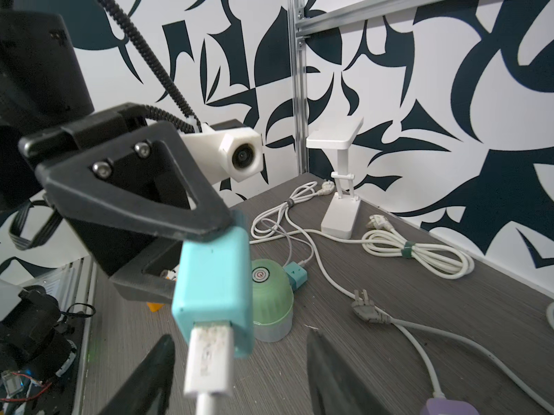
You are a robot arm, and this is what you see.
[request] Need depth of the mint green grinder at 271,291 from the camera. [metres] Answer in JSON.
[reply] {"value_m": 0.33}
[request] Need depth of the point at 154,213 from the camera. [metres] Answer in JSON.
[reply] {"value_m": 0.09}
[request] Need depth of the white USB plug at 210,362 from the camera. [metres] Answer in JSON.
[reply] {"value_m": 0.07}
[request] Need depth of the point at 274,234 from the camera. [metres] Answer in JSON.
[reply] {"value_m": 0.60}
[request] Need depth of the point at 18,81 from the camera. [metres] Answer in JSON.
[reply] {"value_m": 0.11}
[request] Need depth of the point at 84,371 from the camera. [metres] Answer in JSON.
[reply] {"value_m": 0.36}
